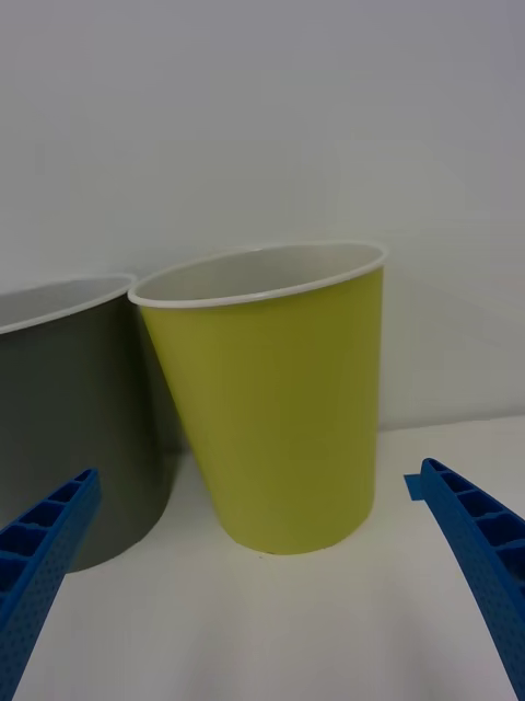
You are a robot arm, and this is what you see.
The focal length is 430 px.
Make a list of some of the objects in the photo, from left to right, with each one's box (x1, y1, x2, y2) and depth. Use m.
dark gray paper cup: [0, 275, 171, 568]; 0.322 m
yellow-green paper cup: [129, 242, 386, 554]; 0.278 m

